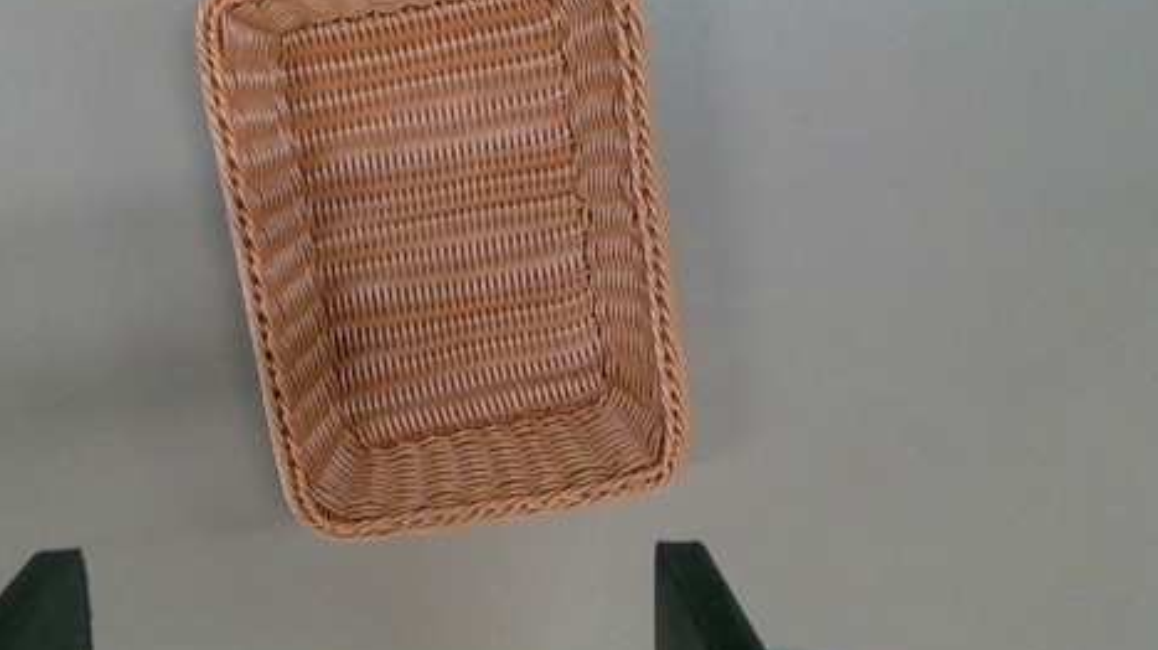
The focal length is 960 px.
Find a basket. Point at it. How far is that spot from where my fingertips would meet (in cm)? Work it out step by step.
Where the fingertips would meet: pixel (374, 561), depth ~ 16.4 cm
Basket: pixel (427, 110), depth ~ 59.2 cm
Ahead = object depth - fingertip depth = 59.2 - 16.4 = 42.8 cm
Right of the fingertips ~ 0.5 cm
Down from the fingertips ~ -12.3 cm
Straight-line distance = sqrt(ahead**2 + right**2 + down**2) = sqrt(42.8**2 + 0.5**2 + (-12.3)**2) = 44.5 cm
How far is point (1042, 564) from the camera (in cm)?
64.0
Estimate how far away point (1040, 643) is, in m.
0.650
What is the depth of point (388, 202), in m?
0.603
